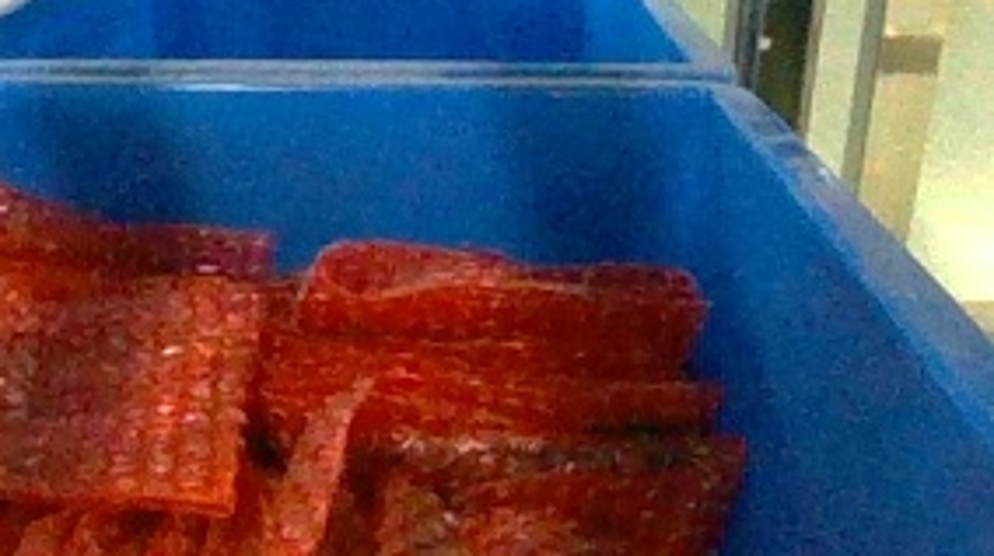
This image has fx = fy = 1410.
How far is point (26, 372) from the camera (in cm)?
44.5
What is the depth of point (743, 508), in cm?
44.0
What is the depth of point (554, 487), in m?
0.446
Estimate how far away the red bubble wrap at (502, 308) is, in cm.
47.4
